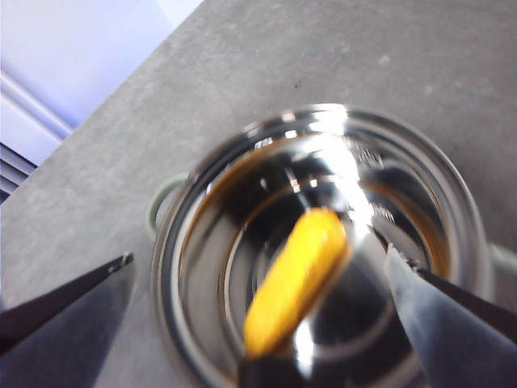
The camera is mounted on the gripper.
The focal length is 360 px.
### Compute the distance along the gripper's forward axis from the finger tips to the corn at [297, 279]. In centimetres, please.
13.7

### Checking alignment with the corn at [297, 279]: does the arm go left or right?
right

### In the wrist-mounted camera's picture, how far above or below the tool's aim does the corn at [297, 279] appear? In centimetres, please. Count down as positive.
+10.1

